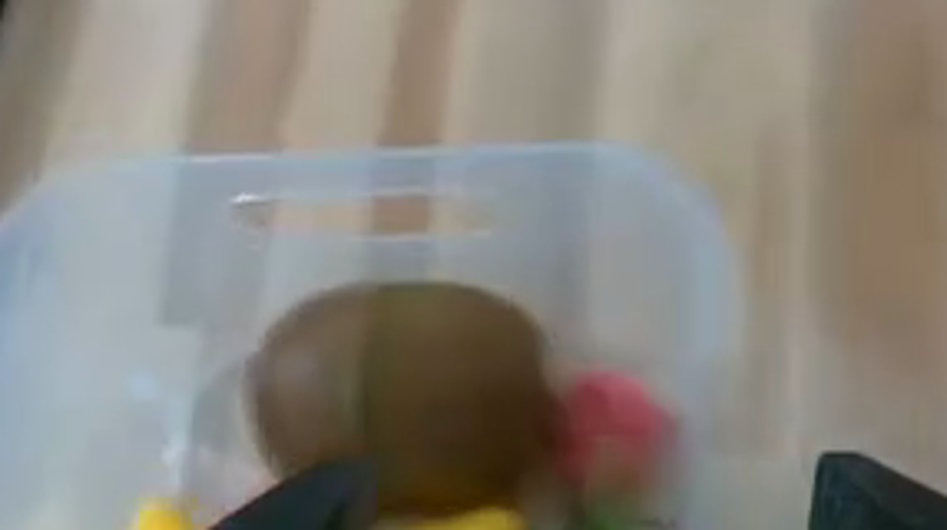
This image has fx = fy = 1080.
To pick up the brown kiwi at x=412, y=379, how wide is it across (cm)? 6.3cm
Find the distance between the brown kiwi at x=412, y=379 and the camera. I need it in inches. Around 8.3in.
